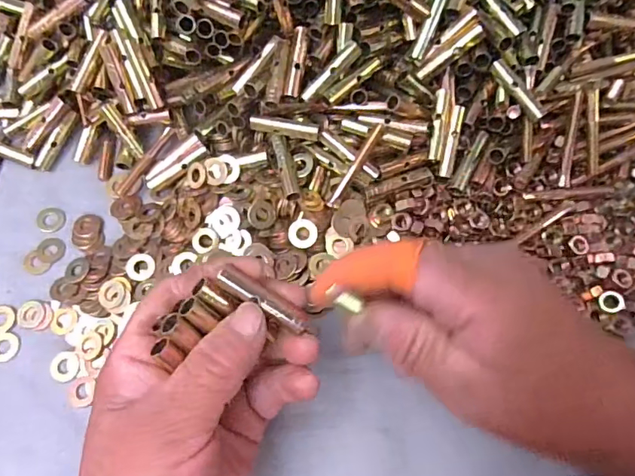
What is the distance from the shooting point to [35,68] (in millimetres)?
316

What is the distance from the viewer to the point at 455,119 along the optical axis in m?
0.298

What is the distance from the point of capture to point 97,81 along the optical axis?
0.309 m

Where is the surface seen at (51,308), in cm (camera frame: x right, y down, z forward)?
(-15.6, 4.1, 28.3)

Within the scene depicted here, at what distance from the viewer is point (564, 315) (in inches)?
8.11

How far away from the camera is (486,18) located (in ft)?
1.004

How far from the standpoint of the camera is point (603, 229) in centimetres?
30.0

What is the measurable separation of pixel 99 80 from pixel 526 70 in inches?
10.43

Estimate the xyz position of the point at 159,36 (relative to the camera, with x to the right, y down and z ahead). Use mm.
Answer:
(-98, -125, 300)

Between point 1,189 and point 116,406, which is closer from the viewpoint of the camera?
point 116,406

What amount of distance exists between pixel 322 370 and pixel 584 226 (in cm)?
17.9

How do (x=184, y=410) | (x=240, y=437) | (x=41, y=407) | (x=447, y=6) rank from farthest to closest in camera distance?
(x=447, y=6) > (x=41, y=407) > (x=240, y=437) > (x=184, y=410)

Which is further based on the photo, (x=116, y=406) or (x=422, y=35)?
(x=422, y=35)

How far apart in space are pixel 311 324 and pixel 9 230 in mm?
215

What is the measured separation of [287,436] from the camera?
26.4cm

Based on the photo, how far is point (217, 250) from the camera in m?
0.290

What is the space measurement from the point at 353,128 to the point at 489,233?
4.05 inches

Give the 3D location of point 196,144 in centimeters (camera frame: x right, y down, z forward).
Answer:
(-7.7, -5.9, 30.7)

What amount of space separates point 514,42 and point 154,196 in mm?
244

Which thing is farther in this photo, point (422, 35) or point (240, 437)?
point (422, 35)

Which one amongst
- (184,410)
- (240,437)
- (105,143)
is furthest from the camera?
(105,143)

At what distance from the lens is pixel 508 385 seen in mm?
180

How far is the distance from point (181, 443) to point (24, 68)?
27.9cm
